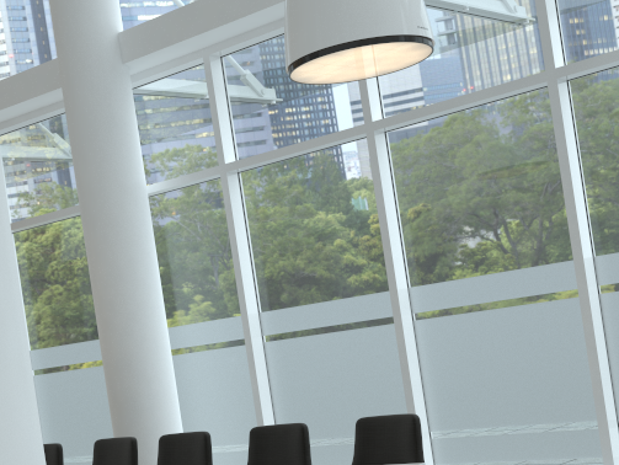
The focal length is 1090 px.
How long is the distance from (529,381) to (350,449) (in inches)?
71.4

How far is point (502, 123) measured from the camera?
28.8ft

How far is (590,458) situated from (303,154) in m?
3.56

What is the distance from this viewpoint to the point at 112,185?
1002 cm

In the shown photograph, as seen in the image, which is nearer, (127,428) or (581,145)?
(581,145)

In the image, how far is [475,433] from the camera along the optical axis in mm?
8923

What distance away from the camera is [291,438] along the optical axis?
23.5ft

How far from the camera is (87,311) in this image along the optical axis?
37.2ft

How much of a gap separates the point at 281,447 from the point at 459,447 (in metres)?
2.31

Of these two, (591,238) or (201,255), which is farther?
(201,255)

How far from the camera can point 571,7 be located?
27.7ft

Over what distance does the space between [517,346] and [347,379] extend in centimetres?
162

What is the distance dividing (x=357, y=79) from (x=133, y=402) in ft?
13.8

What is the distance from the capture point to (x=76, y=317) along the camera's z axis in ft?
37.5

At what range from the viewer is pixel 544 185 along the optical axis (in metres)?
8.58

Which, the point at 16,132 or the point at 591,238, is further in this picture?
the point at 16,132

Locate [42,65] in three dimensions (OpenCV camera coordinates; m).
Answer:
(-2.66, -1.66, 10.89)

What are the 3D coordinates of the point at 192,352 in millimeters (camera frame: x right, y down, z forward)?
(-1142, 1171, 10594)

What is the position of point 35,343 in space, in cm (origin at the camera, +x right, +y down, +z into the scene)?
(-302, 121, 1176)

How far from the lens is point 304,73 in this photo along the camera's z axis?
21.8ft

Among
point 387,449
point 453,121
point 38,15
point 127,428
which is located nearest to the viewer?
point 387,449

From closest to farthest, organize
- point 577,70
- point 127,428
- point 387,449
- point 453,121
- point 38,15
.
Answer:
point 387,449
point 577,70
point 453,121
point 127,428
point 38,15

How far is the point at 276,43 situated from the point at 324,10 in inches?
147
